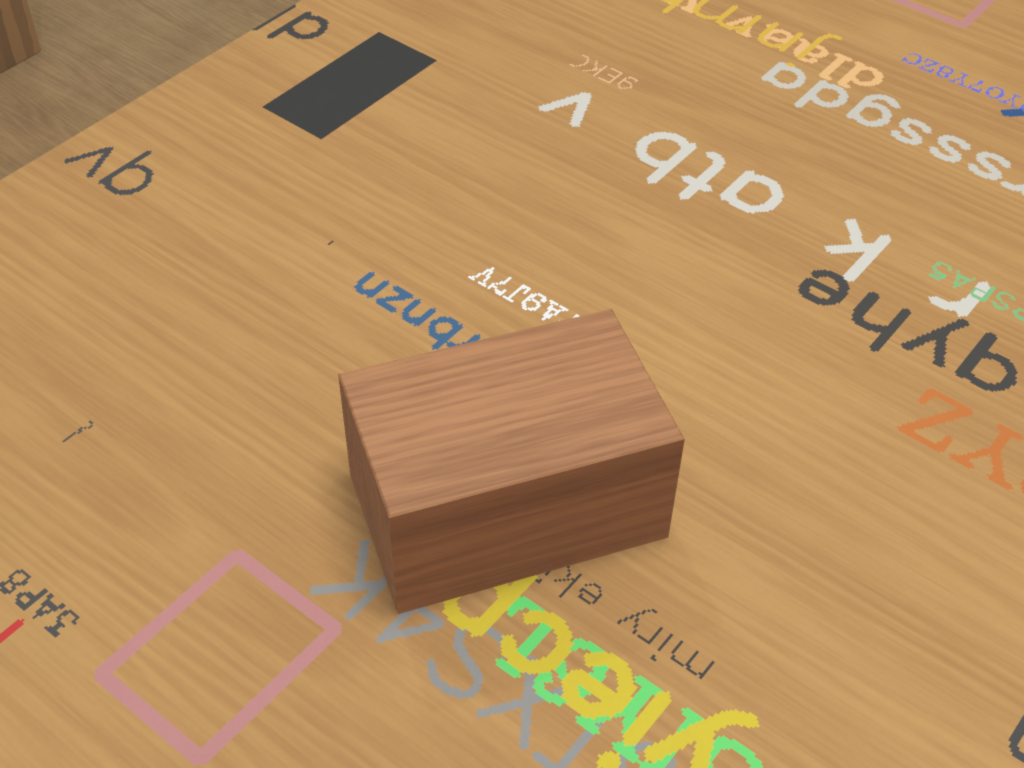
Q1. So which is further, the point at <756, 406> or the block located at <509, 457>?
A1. point at <756, 406>

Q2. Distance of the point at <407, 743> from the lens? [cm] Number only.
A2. 21.7

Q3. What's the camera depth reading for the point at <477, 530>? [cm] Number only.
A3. 22.3

